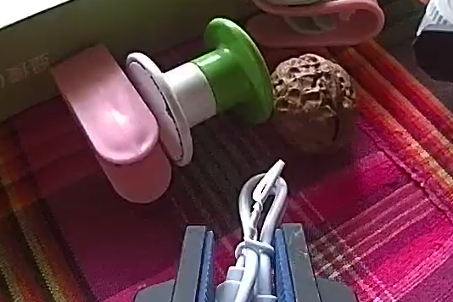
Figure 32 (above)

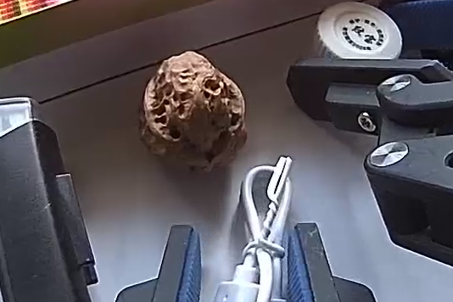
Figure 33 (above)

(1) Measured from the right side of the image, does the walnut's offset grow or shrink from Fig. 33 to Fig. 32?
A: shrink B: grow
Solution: A
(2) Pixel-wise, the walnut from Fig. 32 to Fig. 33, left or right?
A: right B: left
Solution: B
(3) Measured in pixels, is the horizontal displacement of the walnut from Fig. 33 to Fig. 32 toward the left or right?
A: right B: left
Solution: A
